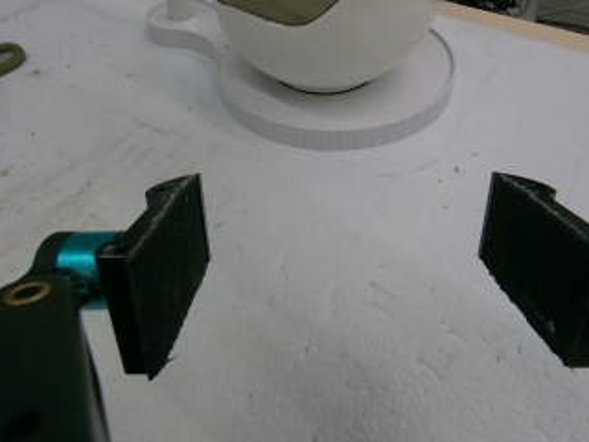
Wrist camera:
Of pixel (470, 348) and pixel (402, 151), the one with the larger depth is pixel (402, 151).
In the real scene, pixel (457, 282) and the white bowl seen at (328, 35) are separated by 5.3 inches, point to point.
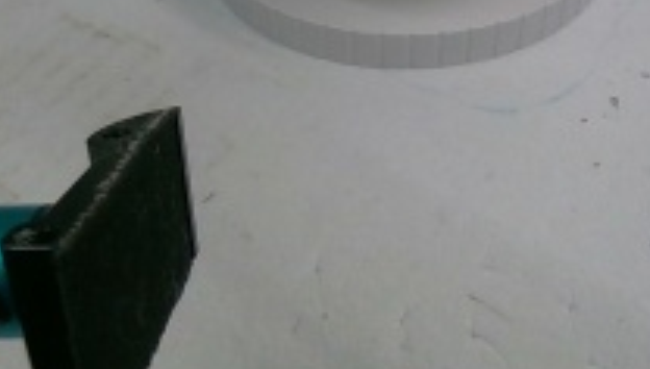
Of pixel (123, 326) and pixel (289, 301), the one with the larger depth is pixel (289, 301).
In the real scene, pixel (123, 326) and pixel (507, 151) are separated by 5.9 inches, point to point.
